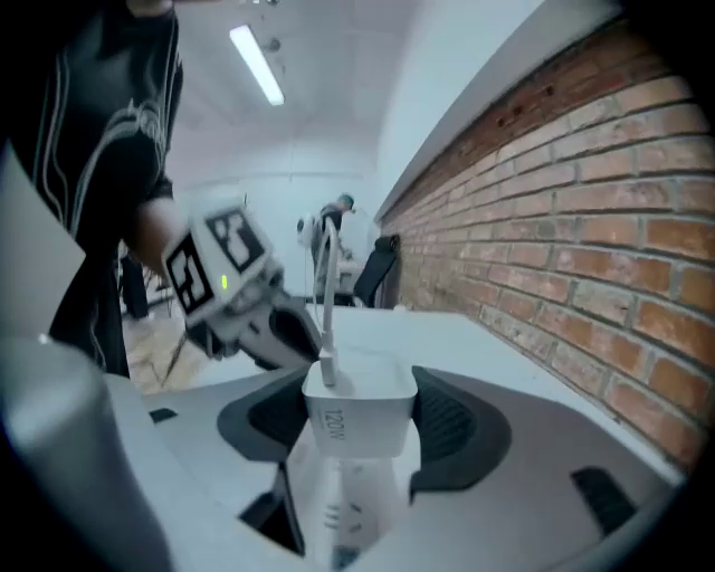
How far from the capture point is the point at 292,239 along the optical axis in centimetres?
269.6

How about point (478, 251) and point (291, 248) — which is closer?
point (478, 251)

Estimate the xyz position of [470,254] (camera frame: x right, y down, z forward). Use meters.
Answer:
(0.387, -0.105, 0.512)

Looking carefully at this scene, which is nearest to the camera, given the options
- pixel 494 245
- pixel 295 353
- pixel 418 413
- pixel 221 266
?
pixel 418 413

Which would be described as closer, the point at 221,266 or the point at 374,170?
the point at 221,266

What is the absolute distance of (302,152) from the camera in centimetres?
241.5

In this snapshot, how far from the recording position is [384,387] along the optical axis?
2.98 inches

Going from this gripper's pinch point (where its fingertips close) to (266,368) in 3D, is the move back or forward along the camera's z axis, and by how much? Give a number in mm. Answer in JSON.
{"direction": "forward", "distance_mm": 38}

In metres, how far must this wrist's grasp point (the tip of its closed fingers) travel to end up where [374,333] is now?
0.289

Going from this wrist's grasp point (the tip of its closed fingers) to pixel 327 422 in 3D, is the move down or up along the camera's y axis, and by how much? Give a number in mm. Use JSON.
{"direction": "down", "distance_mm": 20}

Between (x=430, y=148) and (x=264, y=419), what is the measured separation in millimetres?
973

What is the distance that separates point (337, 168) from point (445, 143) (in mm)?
2487

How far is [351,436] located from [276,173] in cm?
343.5

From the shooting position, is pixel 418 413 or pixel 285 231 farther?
pixel 285 231

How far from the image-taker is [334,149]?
2.434 metres

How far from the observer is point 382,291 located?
198.4cm

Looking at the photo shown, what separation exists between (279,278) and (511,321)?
49.4cm

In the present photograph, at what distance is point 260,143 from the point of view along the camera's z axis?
230.3 centimetres

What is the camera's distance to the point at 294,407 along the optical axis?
2.80 inches

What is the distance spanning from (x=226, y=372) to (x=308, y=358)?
6.52 inches

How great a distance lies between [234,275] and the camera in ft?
0.379

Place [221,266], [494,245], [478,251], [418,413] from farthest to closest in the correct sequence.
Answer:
1. [478,251]
2. [494,245]
3. [221,266]
4. [418,413]

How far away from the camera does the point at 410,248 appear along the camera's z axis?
3.834ft

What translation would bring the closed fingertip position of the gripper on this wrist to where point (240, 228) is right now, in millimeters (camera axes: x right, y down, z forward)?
(-102, -105, 28)

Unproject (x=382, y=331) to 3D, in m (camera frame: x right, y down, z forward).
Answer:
(0.060, 0.113, 0.398)

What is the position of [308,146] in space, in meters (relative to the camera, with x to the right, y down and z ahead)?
(-0.855, -2.399, 2.397)

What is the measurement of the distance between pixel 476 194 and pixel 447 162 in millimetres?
329
